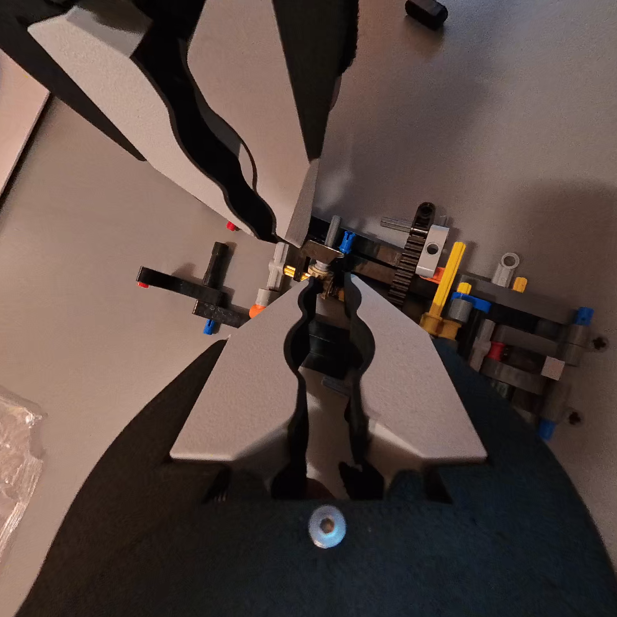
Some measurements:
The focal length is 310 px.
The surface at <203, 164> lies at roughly 11.0 centimeters from the camera.
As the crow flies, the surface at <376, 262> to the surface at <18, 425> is 21.9 centimeters.
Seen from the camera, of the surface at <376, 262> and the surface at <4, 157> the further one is the surface at <4, 157>.
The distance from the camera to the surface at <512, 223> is 14.5 centimeters.
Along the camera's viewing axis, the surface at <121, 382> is 17.8 centimeters out.
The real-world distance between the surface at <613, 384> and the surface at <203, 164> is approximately 19.1 centimeters.
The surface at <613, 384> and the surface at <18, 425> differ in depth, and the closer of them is the surface at <613, 384>.
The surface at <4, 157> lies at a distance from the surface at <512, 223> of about 30.6 centimeters.
